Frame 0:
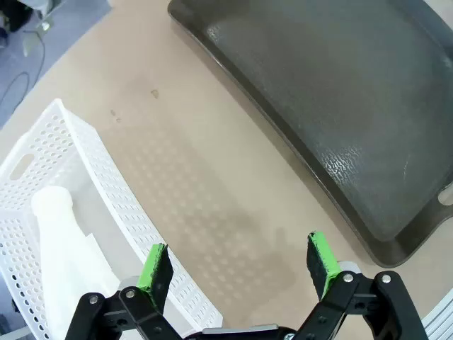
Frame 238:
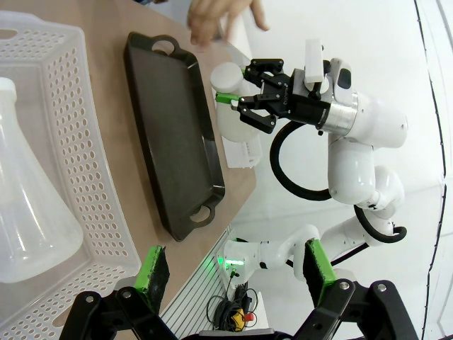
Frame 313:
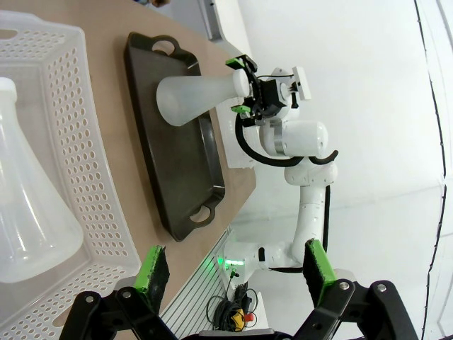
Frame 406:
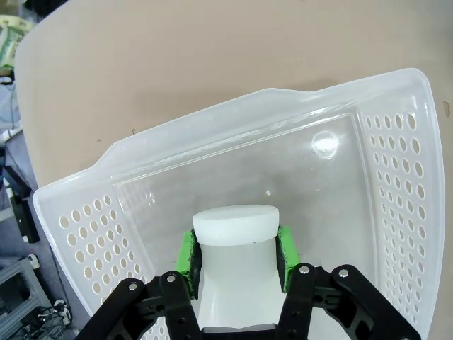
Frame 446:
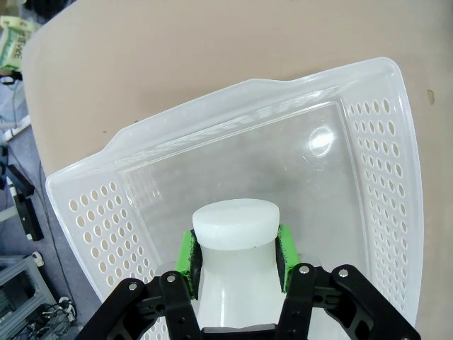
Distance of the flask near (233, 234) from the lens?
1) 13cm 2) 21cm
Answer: 1
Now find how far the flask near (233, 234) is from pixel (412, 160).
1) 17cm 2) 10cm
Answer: 2
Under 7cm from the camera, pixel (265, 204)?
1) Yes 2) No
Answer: 2
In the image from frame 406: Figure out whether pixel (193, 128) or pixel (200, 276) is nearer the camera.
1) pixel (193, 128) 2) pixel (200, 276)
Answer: 1
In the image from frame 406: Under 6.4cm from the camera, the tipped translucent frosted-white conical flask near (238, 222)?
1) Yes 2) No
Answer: 2
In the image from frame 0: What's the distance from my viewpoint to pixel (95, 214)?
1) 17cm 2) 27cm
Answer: 2
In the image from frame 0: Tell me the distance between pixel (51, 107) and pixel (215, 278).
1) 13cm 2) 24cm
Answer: 2
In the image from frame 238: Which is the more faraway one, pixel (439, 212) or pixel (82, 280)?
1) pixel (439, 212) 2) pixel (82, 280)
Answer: 1
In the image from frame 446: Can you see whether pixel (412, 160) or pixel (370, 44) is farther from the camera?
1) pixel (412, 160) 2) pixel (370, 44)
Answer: 2
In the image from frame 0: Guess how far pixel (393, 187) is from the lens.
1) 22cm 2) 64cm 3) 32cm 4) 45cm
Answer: 1
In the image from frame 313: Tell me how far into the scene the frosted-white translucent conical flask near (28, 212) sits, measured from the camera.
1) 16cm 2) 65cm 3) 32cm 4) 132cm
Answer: 1
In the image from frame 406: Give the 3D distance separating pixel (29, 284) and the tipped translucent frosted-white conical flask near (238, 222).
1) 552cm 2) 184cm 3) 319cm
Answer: 2
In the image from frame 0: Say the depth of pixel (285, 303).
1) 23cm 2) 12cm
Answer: 1
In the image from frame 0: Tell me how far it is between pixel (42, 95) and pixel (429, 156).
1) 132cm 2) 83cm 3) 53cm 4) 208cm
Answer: 3
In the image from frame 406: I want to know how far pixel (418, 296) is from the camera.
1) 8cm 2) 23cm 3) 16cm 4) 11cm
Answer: 4
